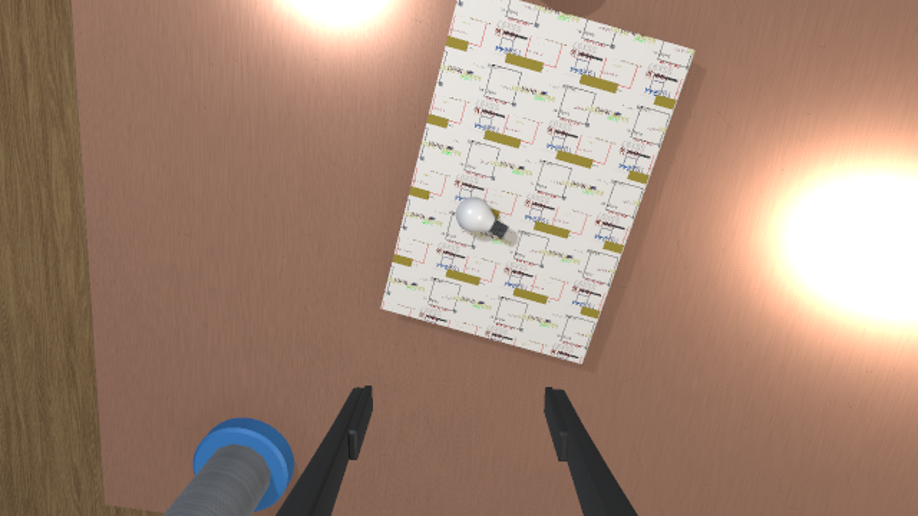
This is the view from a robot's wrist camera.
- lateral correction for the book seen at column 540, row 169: right
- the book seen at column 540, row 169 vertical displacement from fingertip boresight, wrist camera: up by 3.0 cm
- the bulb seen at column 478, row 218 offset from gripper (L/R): right by 1.3 cm
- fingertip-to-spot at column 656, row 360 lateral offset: right by 17.0 cm
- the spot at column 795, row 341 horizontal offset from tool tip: right by 28.3 cm
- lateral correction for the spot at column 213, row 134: left
